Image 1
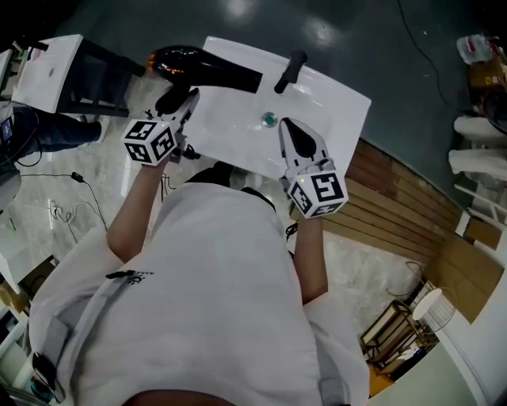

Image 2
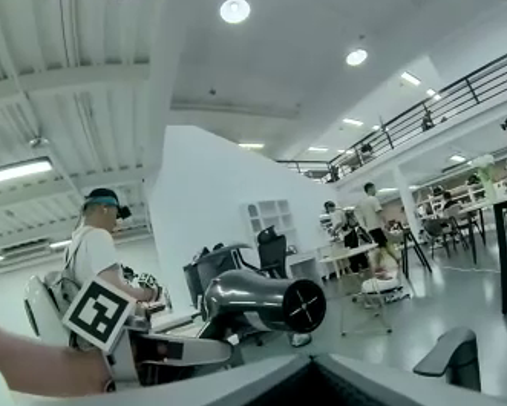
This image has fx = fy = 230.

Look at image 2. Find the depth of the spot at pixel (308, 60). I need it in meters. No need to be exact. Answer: 6.1
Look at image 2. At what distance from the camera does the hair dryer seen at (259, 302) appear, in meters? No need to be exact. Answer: 0.2
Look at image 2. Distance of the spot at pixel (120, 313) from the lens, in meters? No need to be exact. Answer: 0.2
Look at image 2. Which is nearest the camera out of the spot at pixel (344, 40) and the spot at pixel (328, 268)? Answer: spot at pixel (328, 268)
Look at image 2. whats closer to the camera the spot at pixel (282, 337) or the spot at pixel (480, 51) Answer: spot at pixel (282, 337)
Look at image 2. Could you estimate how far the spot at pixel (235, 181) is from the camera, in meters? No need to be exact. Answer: 4.3
